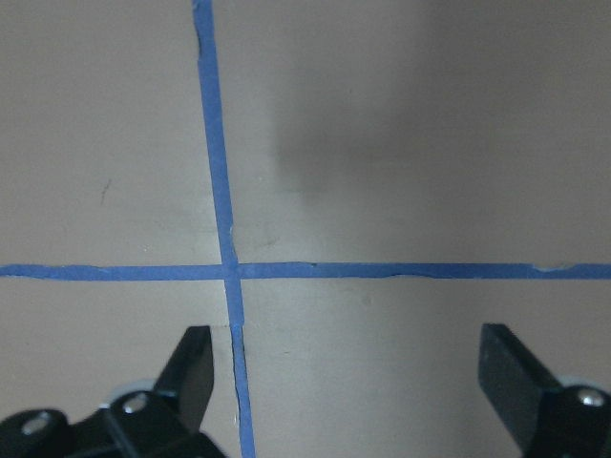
Tell me how far it is between the spot at pixel (355, 180) and the spot at pixel (263, 231). In centimeters, please. Number only.
Answer: 6
quick q: the spot at pixel (263, 231) under 37 centimeters from the cam? Yes or no?
Answer: Yes.
Calculate the distance from the spot at pixel (456, 162) to the spot at pixel (321, 420). In centimeters, please. Number only.
Answer: 19
Need depth of the spot at pixel (420, 94) from the camera. In centimeters, please. Number only.
Answer: 23
Would you say the spot at pixel (456, 162) sits under 10 centimeters away from the camera? Yes or no?
Answer: No.
The spot at pixel (321, 420) or the spot at pixel (355, 180), which one's closer?
Answer: spot at pixel (355, 180)
